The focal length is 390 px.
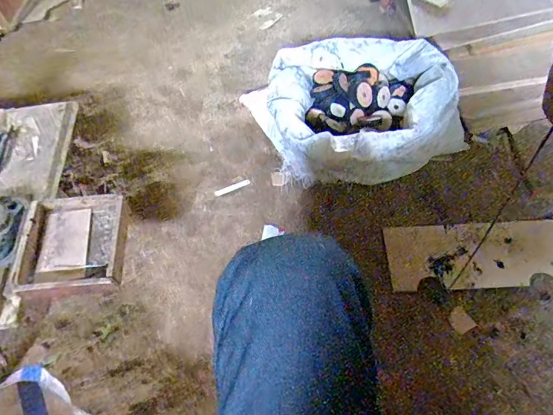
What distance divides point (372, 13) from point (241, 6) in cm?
41.6

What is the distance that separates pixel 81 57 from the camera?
1.108m

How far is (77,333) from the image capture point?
0.713 meters

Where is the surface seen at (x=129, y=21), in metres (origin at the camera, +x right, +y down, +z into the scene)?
(-0.436, -0.553, 1.188)

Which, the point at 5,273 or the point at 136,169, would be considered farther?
the point at 136,169

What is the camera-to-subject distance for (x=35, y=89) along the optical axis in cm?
110.8

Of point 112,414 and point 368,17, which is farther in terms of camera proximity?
point 368,17

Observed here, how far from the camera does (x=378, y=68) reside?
84.8 centimetres

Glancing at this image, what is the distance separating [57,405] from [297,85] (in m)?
0.680

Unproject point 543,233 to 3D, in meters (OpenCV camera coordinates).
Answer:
(0.501, 0.048, 0.713)

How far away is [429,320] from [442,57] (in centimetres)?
50.3

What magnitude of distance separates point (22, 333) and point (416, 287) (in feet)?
2.356

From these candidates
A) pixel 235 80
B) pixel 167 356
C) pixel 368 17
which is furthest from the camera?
pixel 368 17

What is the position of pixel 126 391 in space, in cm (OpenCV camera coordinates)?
(-23.9, 29.3, 63.6)

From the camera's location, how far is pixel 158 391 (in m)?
0.627

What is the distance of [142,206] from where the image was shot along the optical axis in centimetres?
84.4

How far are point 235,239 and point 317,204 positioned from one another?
0.191 m

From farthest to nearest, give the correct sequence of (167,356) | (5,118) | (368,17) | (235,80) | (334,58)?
(368,17) → (235,80) → (334,58) → (5,118) → (167,356)

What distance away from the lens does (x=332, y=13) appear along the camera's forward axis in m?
1.267

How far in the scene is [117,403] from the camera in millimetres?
625

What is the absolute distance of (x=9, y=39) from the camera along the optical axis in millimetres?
1183

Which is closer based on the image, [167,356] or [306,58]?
[167,356]

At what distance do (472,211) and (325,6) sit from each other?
86.6 centimetres
